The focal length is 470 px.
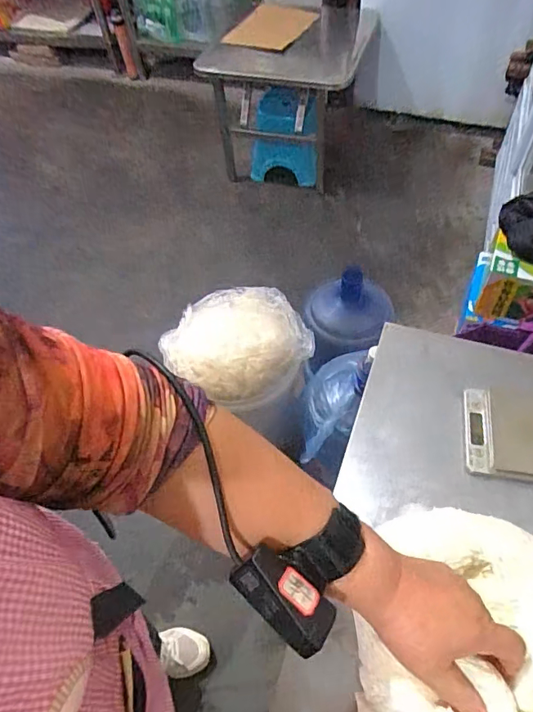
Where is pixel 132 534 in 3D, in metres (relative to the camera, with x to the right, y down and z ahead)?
(-0.345, 0.474, 1.206)

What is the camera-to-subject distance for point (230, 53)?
2017 millimetres

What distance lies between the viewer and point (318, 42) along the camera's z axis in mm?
2092

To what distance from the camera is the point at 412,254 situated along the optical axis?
201.0 cm

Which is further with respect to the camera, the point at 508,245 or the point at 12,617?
the point at 508,245

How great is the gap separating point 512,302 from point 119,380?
801 millimetres

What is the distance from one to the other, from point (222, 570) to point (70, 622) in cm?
100.3

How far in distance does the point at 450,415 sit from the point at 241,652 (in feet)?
2.854

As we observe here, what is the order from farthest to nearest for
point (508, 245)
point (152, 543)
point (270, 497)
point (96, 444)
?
point (152, 543) > point (508, 245) > point (270, 497) > point (96, 444)

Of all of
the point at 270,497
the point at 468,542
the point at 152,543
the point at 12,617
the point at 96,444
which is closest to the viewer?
the point at 12,617

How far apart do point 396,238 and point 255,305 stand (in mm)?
1075

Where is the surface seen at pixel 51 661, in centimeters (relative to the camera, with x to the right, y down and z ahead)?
(-10.2, 14.7, 21.9)

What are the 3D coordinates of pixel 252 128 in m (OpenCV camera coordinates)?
(-0.053, -0.959, 2.119)

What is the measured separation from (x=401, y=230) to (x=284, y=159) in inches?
23.82

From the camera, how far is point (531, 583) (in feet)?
1.226

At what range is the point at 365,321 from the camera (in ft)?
3.971

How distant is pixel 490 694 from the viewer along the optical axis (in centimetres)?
31.0

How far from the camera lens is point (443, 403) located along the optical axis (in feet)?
1.836

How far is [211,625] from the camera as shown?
1.125 metres

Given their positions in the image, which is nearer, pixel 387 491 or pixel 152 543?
pixel 387 491

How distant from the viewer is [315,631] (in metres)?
0.285

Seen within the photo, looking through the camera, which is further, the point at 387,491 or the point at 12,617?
the point at 387,491

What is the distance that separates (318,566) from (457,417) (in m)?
0.302
